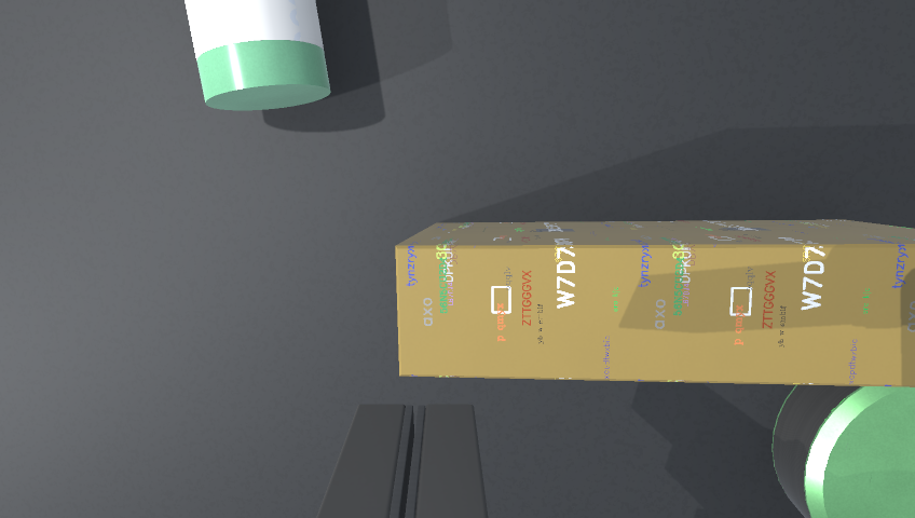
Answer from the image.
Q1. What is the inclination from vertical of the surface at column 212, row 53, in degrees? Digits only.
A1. 67

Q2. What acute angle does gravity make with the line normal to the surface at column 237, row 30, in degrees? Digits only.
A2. 6

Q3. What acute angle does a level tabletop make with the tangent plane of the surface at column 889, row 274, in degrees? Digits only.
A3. 0

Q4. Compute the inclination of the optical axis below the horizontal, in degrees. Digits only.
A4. 80

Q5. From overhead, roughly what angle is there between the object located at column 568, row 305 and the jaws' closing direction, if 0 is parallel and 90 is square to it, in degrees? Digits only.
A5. 1

